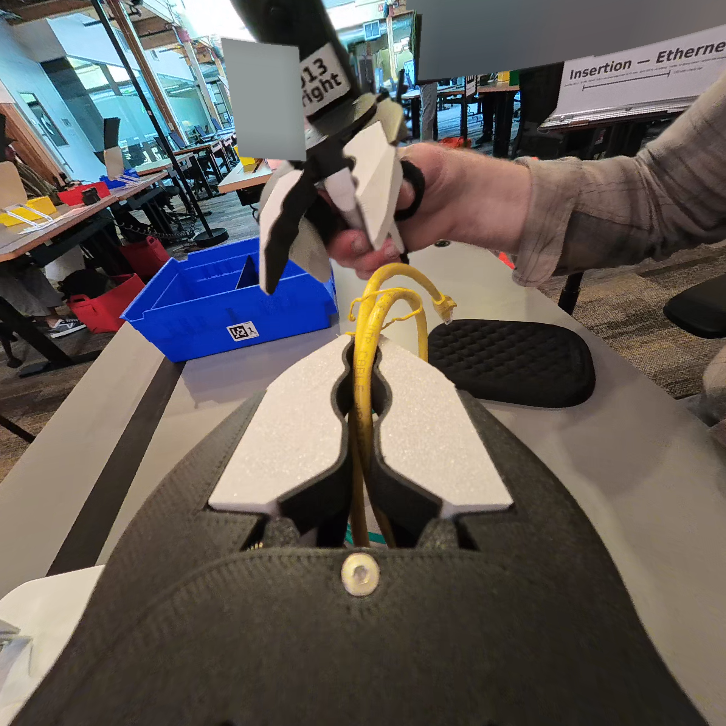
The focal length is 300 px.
Q: Say the depth of the surface at x=89, y=447. Reply in plain English.
A: 15.6 inches, roughly.
Q: How far back from the lens is the surface at x=495, y=264? Reply in plain English.
A: Around 21.6 inches.
Q: depth from camera for the surface at x=491, y=96
Reply in plain English.
A: Roughly 144.4 inches.
Q: I want to know how far the surface at x=517, y=193 is from the camera. Reply in plain English.
A: The camera is 10.0 inches from the surface at x=517, y=193.
